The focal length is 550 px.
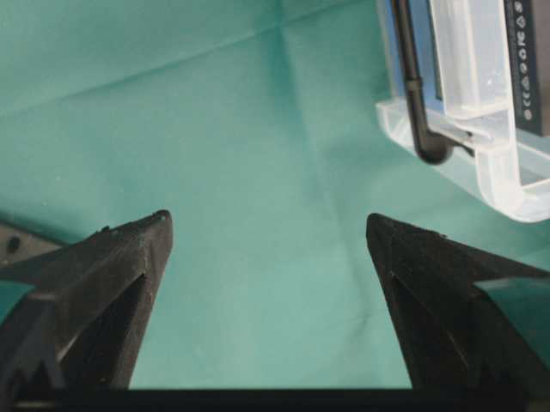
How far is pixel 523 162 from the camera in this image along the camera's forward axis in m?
0.295

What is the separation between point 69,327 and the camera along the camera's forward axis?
0.324 feet

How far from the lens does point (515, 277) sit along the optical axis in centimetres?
10.4

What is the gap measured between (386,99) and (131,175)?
19.0 centimetres

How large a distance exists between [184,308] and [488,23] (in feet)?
0.966

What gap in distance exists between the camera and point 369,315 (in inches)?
17.83

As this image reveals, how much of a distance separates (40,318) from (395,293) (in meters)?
0.088

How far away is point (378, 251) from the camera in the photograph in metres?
0.154

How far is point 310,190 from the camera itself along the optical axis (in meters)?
0.409

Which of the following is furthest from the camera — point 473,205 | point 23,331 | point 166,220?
point 473,205

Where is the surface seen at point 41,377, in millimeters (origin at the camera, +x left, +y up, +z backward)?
(37, -29, -91)

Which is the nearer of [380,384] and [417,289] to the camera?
[417,289]

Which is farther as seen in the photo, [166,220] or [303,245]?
[303,245]

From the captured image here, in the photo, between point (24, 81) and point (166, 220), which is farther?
point (24, 81)

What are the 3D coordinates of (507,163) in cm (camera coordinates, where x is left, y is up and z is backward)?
(-11.0, 1.7, -24.8)

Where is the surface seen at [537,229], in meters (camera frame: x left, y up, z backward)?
(-0.227, -0.023, -0.456)

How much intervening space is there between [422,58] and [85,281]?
0.241m

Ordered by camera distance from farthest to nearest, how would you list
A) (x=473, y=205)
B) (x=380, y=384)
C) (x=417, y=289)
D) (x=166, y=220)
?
(x=380, y=384)
(x=473, y=205)
(x=166, y=220)
(x=417, y=289)

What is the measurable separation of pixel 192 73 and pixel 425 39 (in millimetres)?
156

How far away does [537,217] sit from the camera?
25.7 cm

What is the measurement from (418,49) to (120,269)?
9.00 inches

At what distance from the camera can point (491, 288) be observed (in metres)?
0.098

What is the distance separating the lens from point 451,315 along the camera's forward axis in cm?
10.5
